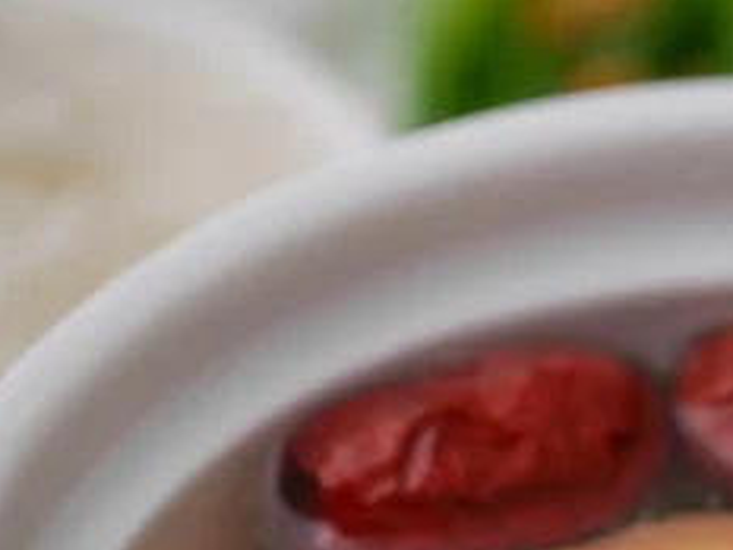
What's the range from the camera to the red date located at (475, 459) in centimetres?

30.2 cm

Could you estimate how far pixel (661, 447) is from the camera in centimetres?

31.0 cm

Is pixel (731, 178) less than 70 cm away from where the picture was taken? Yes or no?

Yes

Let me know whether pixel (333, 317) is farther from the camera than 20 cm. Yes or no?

Yes

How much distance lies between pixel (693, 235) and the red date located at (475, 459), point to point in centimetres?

2.5 cm

